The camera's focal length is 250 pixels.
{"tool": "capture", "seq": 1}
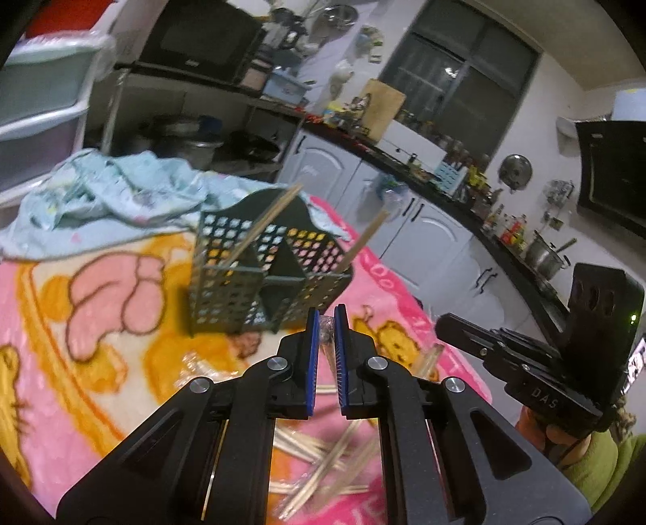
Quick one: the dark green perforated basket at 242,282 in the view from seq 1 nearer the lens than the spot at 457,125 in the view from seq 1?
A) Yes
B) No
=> A)
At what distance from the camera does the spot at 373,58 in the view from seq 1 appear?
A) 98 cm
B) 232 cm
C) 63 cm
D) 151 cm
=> D)
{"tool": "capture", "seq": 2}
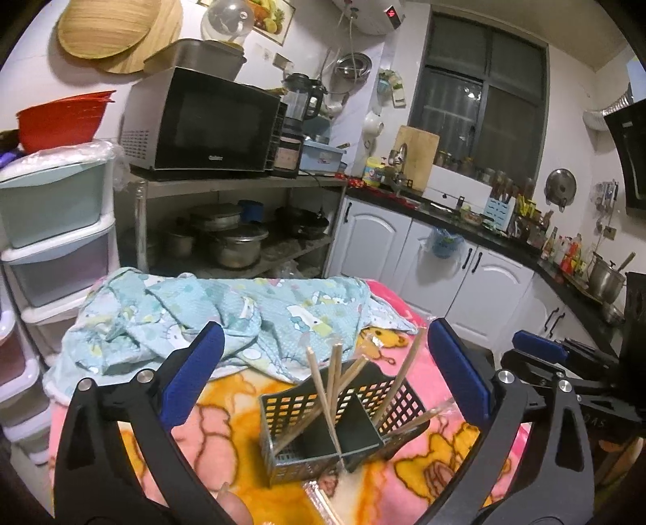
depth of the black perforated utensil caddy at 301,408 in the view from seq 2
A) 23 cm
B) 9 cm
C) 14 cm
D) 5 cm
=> A)
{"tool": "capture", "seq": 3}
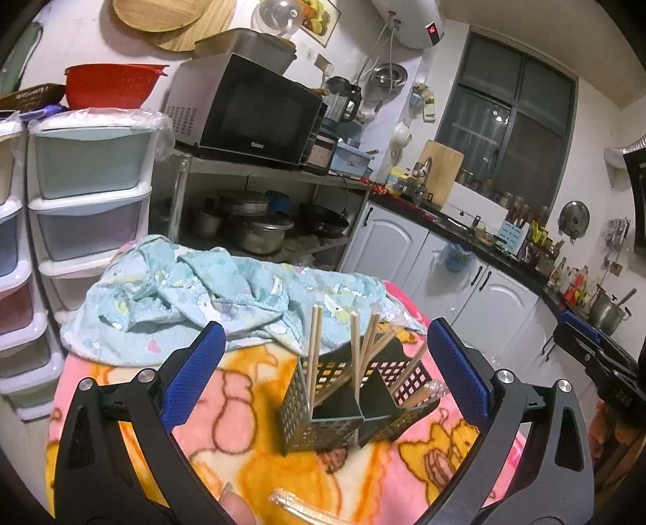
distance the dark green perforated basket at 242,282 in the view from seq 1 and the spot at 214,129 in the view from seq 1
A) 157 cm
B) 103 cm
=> B)
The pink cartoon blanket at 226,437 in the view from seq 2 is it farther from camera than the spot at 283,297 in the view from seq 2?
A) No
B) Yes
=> A)
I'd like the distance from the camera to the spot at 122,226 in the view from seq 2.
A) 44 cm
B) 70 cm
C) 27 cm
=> B)
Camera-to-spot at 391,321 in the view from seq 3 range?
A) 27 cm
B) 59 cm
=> B)
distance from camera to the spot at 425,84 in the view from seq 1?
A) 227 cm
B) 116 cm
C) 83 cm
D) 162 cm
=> D)
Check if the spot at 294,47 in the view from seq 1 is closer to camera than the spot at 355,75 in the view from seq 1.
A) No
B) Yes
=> B)
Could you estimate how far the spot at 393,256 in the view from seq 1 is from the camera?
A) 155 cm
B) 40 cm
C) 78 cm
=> A)
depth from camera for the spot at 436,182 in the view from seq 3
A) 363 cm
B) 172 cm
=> B)
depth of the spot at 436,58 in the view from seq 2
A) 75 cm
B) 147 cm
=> B)
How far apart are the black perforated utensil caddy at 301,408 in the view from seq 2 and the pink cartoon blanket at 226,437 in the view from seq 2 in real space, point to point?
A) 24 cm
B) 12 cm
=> B)
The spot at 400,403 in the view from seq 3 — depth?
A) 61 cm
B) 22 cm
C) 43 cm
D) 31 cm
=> D)
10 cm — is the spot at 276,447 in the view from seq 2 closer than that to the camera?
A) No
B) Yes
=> A)
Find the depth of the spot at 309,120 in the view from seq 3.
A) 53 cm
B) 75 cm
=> B)
